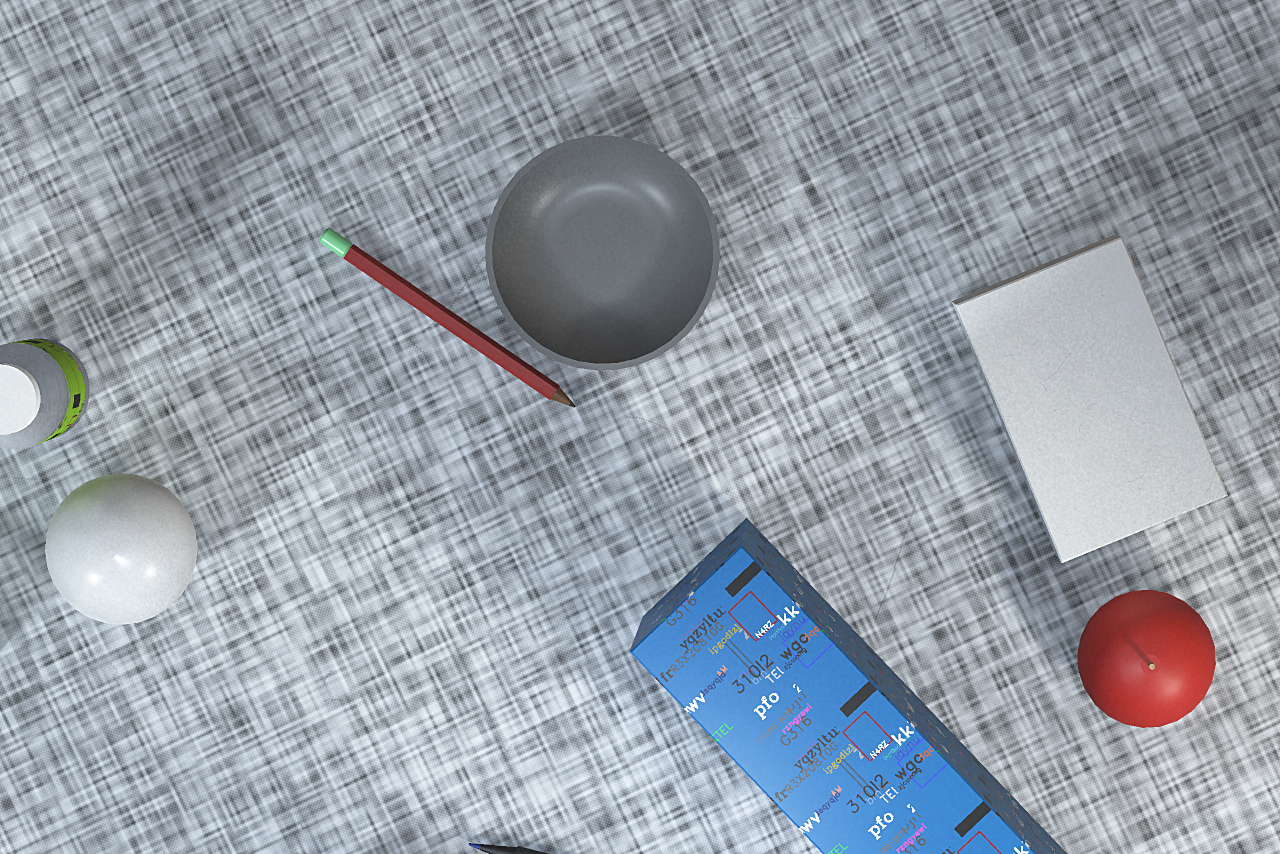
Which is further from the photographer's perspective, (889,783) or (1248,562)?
(1248,562)

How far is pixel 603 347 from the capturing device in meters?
2.33

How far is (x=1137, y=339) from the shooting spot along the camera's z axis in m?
2.27

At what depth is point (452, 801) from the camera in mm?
2357

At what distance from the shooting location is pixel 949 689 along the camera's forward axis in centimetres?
234.8

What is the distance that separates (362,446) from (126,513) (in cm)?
11.9

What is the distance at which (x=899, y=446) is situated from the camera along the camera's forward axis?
2.34m

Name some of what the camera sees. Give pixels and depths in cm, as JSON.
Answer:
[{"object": "ball", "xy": [121, 548], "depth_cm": 229.0}, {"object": "pencil", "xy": [444, 316], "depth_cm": 233.9}]

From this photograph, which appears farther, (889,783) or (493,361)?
(493,361)

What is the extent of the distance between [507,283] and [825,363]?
0.15 m

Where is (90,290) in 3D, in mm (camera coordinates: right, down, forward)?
(-246, -61, 2351)

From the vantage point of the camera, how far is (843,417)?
7.688ft

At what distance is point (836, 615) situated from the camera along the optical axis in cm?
232.5

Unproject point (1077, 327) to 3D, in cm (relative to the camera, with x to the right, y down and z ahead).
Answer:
(18.9, -4.3, 227.5)

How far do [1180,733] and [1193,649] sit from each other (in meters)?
0.07

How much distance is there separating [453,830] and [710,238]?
290 mm

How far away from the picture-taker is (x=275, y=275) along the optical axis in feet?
7.71
